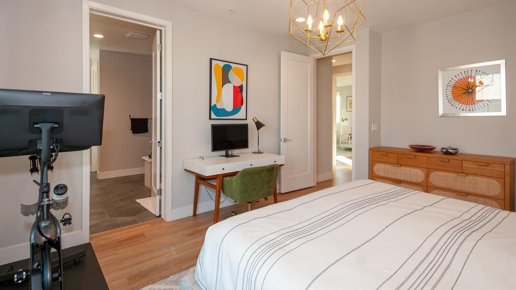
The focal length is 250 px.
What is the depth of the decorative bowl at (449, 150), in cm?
323.6
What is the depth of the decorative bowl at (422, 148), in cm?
348.8
